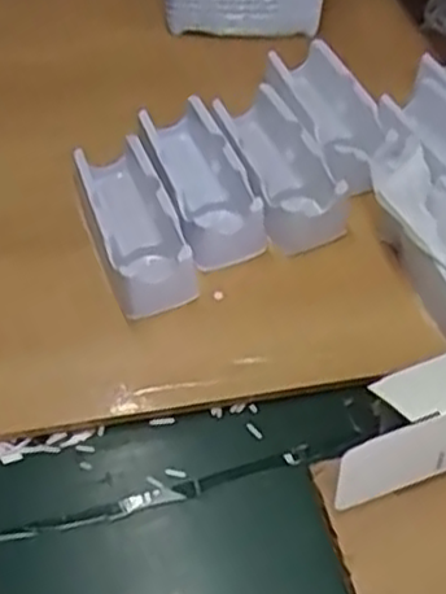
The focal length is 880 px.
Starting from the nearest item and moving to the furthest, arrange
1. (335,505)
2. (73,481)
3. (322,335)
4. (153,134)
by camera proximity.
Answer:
(335,505), (73,481), (322,335), (153,134)

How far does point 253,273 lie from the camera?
78.1cm

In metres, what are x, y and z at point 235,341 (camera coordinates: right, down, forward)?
(0.010, 0.037, 0.737)

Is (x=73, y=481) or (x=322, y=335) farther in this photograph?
(x=322, y=335)

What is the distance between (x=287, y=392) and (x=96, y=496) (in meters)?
0.17

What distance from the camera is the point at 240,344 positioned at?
0.74 metres

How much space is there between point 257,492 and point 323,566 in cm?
7.3

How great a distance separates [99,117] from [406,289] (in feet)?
1.32

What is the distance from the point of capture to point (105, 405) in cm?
70.7

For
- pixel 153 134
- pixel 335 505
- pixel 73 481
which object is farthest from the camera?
pixel 153 134

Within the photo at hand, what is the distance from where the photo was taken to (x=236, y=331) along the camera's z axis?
2.444 feet

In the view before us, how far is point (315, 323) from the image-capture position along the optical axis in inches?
29.69

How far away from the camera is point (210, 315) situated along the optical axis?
755 millimetres

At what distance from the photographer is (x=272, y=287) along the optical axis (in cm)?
77.3

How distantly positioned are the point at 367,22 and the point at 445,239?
1.439 feet

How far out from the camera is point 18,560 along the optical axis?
0.63 meters

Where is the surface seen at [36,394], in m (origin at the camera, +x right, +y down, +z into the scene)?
(-0.156, 0.082, 0.729)

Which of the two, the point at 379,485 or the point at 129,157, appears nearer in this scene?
the point at 379,485

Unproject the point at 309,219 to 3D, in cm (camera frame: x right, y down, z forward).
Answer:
(7.5, -6.7, 77.7)

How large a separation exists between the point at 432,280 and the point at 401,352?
0.07m

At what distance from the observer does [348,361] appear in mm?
732

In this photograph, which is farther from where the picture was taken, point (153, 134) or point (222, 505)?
point (153, 134)

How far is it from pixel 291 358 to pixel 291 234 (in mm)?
117
